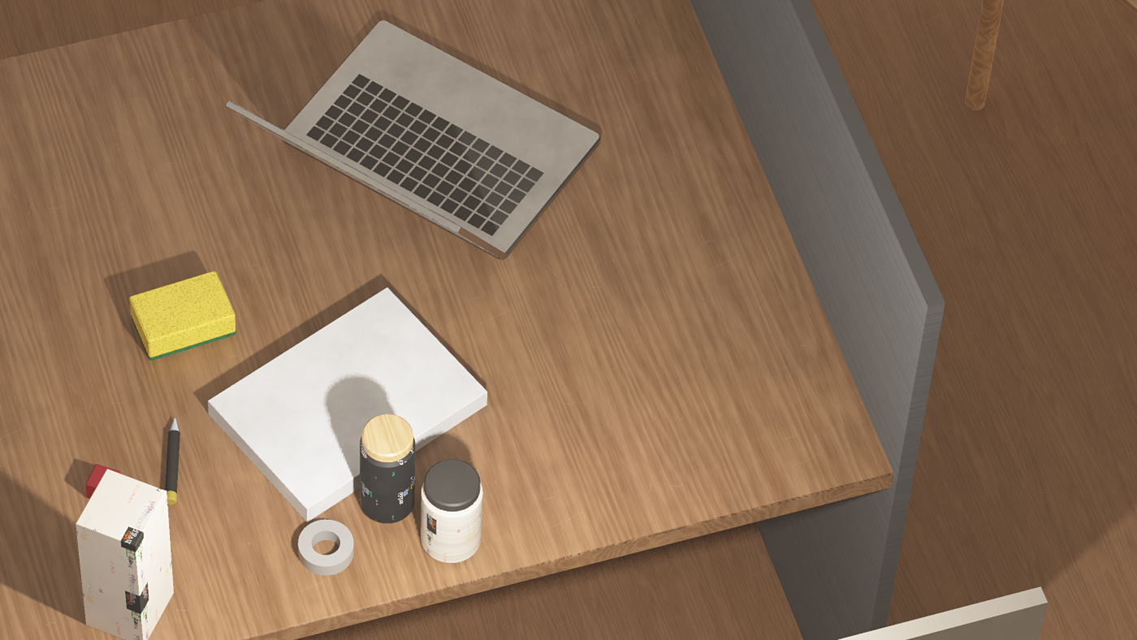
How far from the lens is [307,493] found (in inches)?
193.31

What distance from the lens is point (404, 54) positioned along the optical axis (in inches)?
208.44

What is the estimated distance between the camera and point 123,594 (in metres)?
4.746

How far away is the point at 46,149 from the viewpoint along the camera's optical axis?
17.087ft

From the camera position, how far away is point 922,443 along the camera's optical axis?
18.886 ft

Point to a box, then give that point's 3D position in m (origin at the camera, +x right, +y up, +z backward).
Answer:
(338,395), at (-0.260, -0.086, -4.987)

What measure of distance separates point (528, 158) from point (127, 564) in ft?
2.646

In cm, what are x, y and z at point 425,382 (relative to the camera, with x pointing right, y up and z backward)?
(-16.2, -7.0, -500.2)

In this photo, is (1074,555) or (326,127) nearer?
(326,127)

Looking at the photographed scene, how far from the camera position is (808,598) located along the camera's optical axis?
18.051 ft

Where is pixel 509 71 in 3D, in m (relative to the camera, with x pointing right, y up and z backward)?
(-0.071, 0.299, -5.301)

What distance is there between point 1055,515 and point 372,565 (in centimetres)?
116.9

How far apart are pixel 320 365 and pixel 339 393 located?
44 mm

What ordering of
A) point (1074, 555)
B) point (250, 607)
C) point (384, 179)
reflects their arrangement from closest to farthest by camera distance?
point (250, 607)
point (384, 179)
point (1074, 555)

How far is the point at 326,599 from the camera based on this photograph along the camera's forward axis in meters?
4.865

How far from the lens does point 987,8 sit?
19.354 feet

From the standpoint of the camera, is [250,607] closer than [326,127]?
Yes

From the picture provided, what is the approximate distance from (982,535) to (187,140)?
46.81 inches
